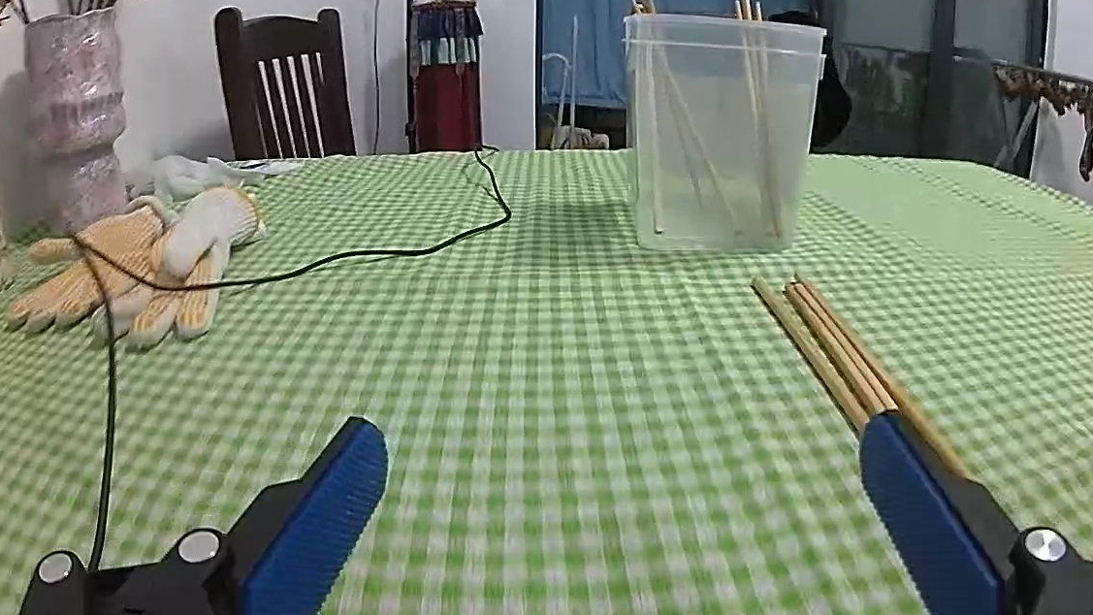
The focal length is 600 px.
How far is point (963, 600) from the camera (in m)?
0.06
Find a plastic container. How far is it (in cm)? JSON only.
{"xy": [721, 118], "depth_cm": 42.2}
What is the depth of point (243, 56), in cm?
71.0
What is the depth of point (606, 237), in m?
0.48
